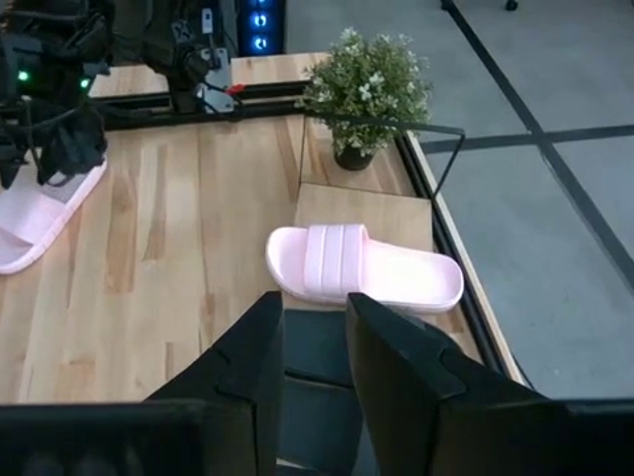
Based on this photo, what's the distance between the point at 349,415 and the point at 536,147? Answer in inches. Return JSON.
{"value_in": 79.5}
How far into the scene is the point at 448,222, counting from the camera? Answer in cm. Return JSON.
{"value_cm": 67.7}
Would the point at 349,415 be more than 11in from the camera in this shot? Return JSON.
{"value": true}
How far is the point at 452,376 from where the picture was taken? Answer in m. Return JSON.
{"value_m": 0.067}
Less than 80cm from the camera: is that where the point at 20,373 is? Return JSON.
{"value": true}
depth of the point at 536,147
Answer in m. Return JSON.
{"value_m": 2.106}
